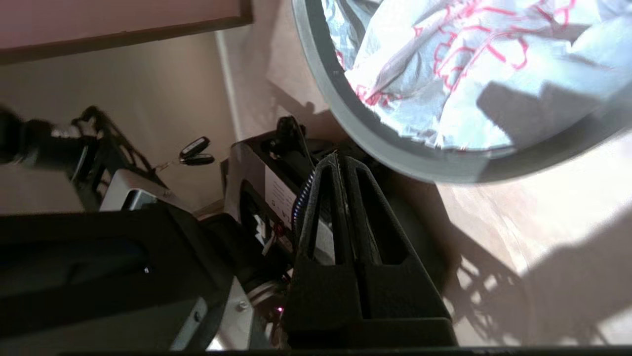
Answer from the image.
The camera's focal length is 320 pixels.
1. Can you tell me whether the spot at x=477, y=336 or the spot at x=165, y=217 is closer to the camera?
The nearer one is the spot at x=165, y=217.
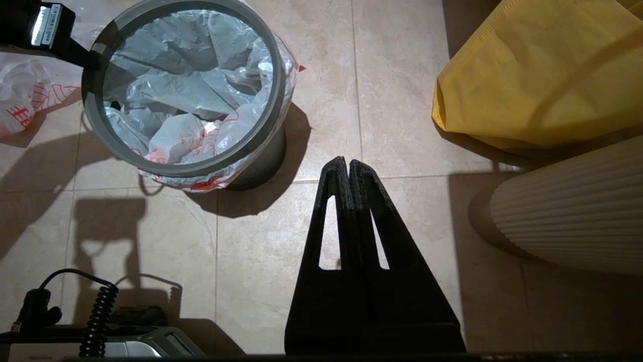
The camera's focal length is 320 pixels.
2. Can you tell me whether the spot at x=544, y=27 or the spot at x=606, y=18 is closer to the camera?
The nearer one is the spot at x=606, y=18.
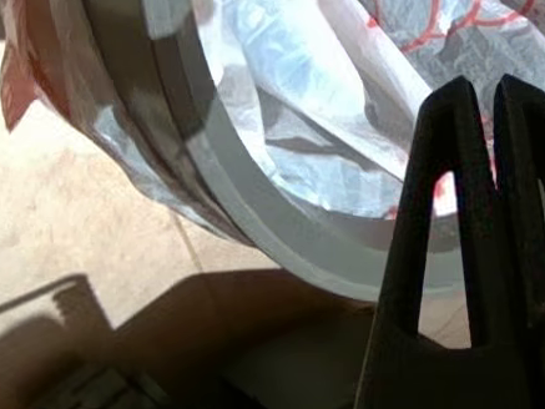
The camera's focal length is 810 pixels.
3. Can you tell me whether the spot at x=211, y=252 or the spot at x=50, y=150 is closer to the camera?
The nearer one is the spot at x=50, y=150.
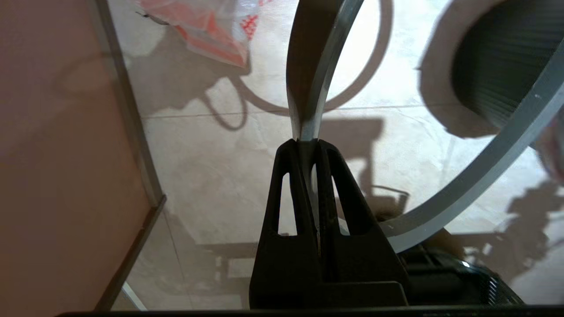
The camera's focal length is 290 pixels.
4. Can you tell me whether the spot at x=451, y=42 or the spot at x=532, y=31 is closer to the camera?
The nearer one is the spot at x=532, y=31.
